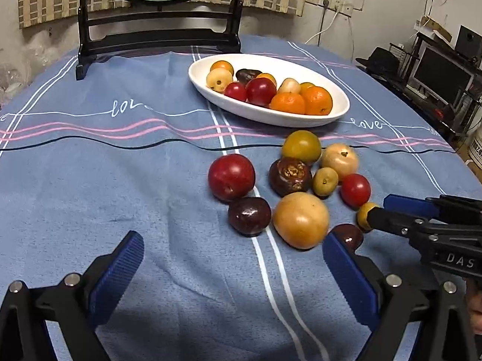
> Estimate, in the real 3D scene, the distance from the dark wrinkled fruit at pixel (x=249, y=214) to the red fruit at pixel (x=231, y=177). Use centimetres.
3.3
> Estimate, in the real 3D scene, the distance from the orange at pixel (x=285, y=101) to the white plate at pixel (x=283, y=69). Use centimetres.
19.0
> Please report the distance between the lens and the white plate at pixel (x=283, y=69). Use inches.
16.3
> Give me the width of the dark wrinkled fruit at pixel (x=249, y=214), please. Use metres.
0.032
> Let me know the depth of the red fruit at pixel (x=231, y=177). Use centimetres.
17.7
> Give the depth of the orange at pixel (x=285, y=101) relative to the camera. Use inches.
10.4
